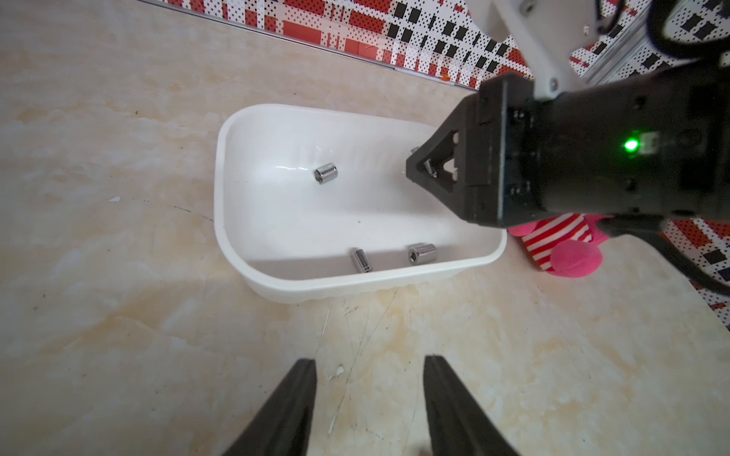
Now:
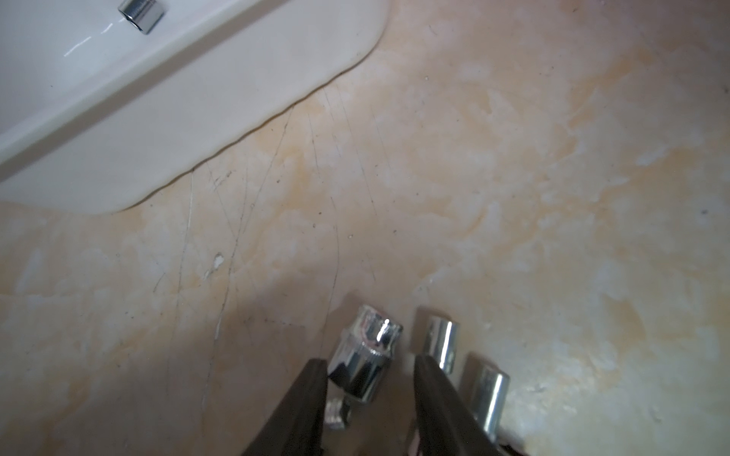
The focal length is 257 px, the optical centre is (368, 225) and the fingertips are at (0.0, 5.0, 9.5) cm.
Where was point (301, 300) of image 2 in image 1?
[391, 422]
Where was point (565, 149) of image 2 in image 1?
[531, 379]
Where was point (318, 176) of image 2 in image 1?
[410, 336]
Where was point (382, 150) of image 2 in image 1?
[447, 336]
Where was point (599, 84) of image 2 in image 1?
[545, 348]
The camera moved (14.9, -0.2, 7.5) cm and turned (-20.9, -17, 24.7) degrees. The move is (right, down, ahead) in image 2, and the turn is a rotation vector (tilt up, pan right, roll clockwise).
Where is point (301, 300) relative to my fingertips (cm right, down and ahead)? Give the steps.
Match in image 1: (391, 422)
Lens distortion: small
Without the rotation = (391, 422) rotated by (20.9, 17, -24.7) degrees = (518, 276)
Shift in x = 518 - 301 = 217 px
Pixels from centre = 518 - 368 = 150 px
Depth = (focal length * move right - pixels from centre * move ahead) / shift = (257 * 14.9 - 150 * 7.5) / 217 = (3829.3 - 1125) / 217 = 2704.3 / 217 = 12.5 cm
Right of the camera ≈ -3.3 cm
Down from the camera ≈ 3.4 cm
From the fingertips = (right, down, depth) - fingertips = (-3.3, 3.4, 12.5) - (0.0, 5.0, 9.5) = (-3.3, -1.6, 3.0) cm
Is that point where the fingertips would close? no
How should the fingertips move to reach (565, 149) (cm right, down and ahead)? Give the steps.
Match in image 1: (531, 379)
Lens distortion: small
Without the rotation = (531, 379) rotated by (20.9, 17, -24.7) degrees = (683, 189)
Shift in x = 683 - 565 = 118 px
Pixels from centre = 683 - 368 = 315 px
Depth = (focal length * move right - pixels from centre * move ahead) / shift = (257 * 14.9 - 315 * 7.5) / 118 = (3829.3 - 2362.5) / 118 = 1466.8 / 118 = 12.4 cm
Right of the camera ≈ 9.5 cm
Down from the camera ≈ -3.4 cm
From the fingertips = (right, down, depth) - fingertips = (9.5, -3.4, 12.4) - (0.0, 5.0, 9.5) = (9.5, -8.4, 2.9) cm
Is that point where the fingertips would close? no
